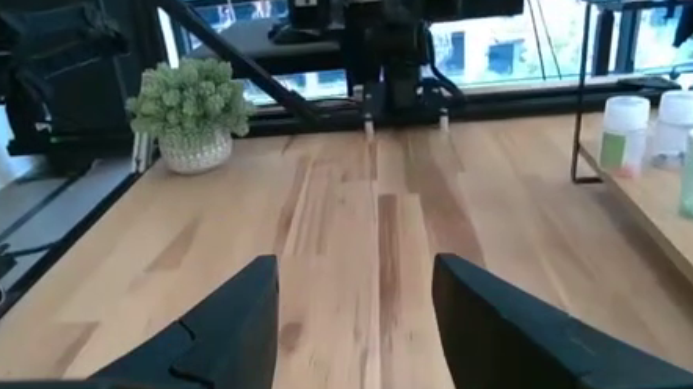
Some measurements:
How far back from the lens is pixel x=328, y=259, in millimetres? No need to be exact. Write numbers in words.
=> four hundred fifty-one millimetres
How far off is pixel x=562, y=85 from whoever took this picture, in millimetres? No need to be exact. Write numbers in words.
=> eight hundred millimetres
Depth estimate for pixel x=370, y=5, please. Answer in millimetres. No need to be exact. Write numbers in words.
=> five hundred fifty-five millimetres
